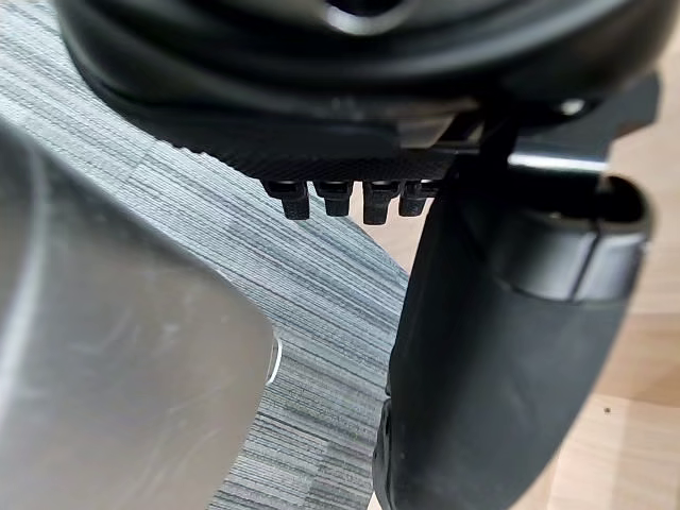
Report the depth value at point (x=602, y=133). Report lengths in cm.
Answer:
4.6 centimeters
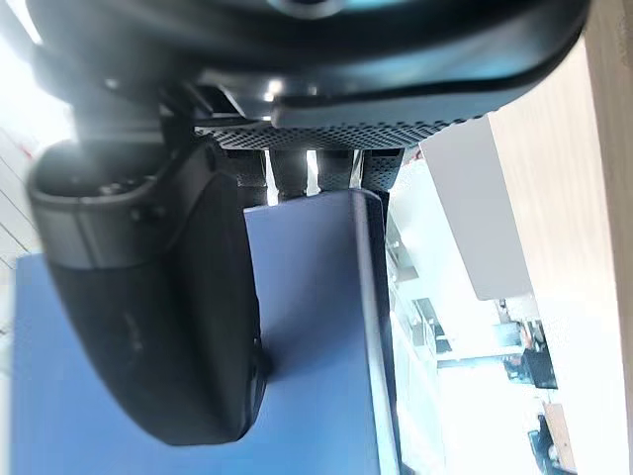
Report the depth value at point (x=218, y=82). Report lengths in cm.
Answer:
5.2 centimeters
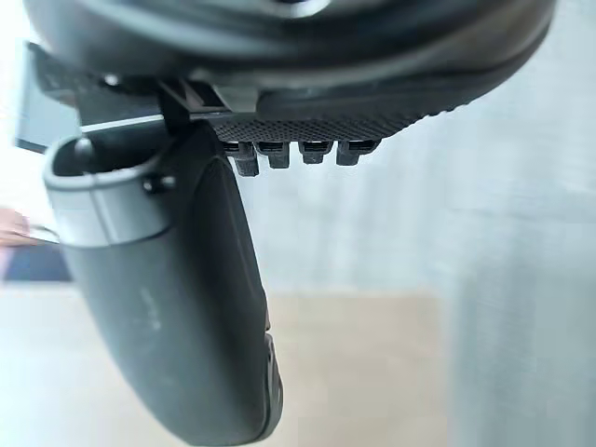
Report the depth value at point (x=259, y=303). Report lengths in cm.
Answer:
7.9 centimeters
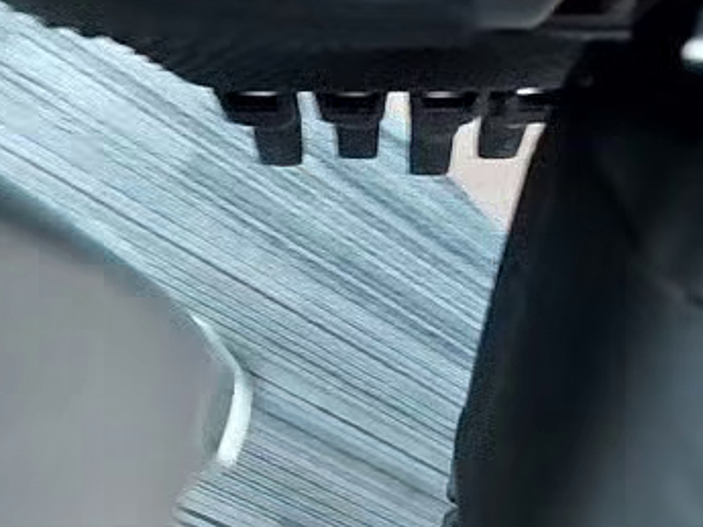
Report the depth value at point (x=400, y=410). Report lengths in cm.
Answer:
55.7 centimeters
